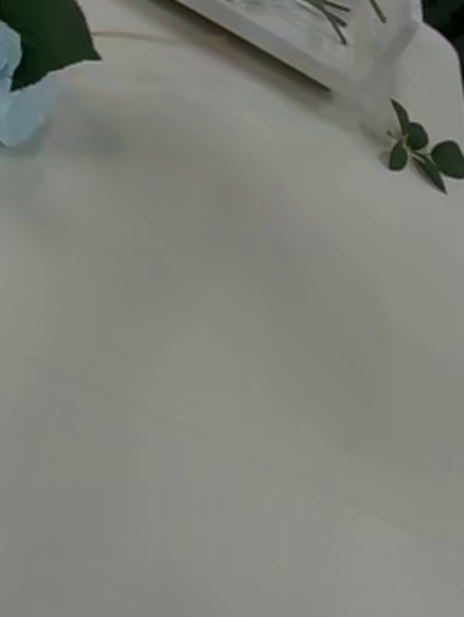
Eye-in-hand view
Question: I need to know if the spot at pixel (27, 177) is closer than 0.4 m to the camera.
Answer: nope

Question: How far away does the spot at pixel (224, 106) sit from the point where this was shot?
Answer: about 67.7 cm

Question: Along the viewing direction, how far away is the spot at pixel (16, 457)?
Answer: about 37.2 cm

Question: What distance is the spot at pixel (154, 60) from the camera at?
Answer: about 66.8 cm

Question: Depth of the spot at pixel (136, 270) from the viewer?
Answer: about 49.5 cm

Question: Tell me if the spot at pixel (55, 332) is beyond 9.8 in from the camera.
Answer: yep

